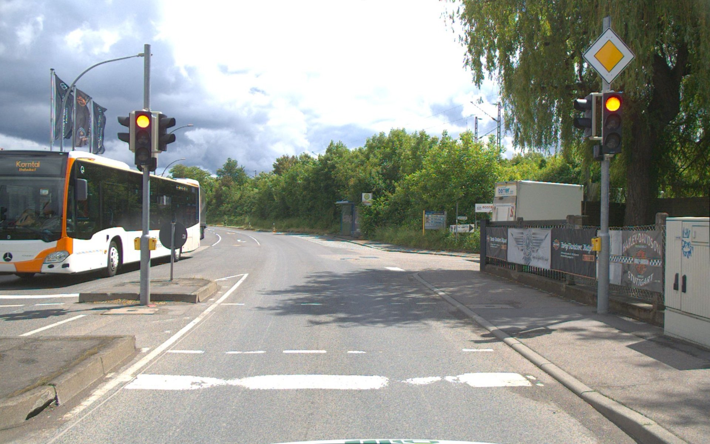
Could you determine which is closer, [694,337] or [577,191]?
[694,337]

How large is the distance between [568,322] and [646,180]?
13.6 meters

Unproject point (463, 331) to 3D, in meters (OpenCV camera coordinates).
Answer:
(1.41, 1.48, 8.23)

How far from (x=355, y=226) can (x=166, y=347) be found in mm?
45328

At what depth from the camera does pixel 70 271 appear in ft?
43.4

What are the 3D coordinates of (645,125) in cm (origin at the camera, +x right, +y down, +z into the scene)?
(894, -278, 1878)

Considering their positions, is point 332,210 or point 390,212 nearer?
point 390,212

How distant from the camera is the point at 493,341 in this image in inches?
298

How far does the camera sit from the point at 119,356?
242 inches

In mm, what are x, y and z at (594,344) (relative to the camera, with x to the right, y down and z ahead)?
(2716, 1398, 6936)

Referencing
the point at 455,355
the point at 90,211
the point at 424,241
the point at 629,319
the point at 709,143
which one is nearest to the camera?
the point at 455,355

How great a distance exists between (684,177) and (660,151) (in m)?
1.17

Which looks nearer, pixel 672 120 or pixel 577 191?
pixel 672 120

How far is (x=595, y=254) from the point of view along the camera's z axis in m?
10.1

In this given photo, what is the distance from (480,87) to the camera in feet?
63.4

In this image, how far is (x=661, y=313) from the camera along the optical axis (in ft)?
26.5

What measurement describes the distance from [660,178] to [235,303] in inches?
644

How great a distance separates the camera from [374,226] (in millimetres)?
45203

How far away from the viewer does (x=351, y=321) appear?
9.02 m

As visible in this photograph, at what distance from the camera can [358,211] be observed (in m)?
45.9

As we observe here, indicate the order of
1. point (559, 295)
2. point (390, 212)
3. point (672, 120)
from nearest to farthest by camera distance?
point (559, 295) < point (672, 120) < point (390, 212)

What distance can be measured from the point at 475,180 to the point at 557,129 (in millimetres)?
17402

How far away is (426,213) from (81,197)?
81.0 ft
